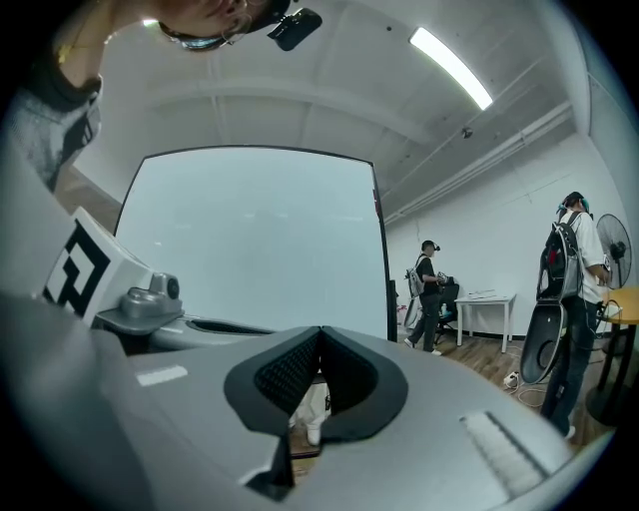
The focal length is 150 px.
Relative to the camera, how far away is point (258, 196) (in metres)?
0.526

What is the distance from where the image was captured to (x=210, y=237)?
1.510 ft

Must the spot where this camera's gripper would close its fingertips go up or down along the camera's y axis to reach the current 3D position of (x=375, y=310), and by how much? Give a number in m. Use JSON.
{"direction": "down", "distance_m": 0.165}

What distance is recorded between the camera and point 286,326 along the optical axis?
459 mm

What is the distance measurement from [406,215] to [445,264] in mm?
1783

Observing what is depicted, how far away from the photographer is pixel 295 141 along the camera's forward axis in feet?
8.944

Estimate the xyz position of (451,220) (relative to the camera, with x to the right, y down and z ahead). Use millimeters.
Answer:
(2752, -716, 2580)

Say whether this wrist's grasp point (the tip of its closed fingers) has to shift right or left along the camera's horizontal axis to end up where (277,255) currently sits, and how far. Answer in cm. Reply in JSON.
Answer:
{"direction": "left", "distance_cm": 14.6}

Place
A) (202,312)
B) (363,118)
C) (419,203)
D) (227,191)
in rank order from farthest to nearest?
(419,203), (363,118), (227,191), (202,312)

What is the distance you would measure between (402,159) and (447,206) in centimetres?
144.8

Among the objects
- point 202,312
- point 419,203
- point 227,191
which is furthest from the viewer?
point 419,203

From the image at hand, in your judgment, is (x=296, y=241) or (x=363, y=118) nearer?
(x=296, y=241)

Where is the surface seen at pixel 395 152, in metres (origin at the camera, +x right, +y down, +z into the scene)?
(1.612, -2.216, 2.733)

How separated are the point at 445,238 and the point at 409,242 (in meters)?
1.075

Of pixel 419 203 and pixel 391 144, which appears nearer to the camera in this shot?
pixel 391 144

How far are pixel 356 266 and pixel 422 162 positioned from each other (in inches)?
139.23

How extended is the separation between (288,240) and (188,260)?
367mm

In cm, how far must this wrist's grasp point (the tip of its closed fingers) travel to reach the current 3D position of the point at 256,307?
42.2

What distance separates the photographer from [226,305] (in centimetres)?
43.1

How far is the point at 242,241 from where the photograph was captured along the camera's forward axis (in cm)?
48.4

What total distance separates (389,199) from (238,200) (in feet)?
14.550

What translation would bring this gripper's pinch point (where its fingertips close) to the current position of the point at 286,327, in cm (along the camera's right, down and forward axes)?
(-11.0, 19.0, 35.2)

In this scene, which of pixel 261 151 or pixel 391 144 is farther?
pixel 391 144

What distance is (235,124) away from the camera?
7.120ft

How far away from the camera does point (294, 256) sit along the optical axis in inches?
20.22

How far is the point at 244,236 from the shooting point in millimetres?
489

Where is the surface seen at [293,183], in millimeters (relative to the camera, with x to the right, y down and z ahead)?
(-115, -283, 566)
